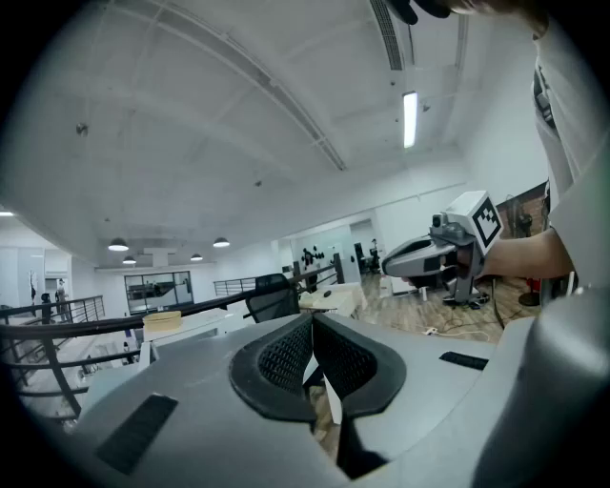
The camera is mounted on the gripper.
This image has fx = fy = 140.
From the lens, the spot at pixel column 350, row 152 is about 3.0 meters away.
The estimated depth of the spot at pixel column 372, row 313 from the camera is 2.5 meters.
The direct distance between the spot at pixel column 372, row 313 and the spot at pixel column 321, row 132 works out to 3.5 meters.
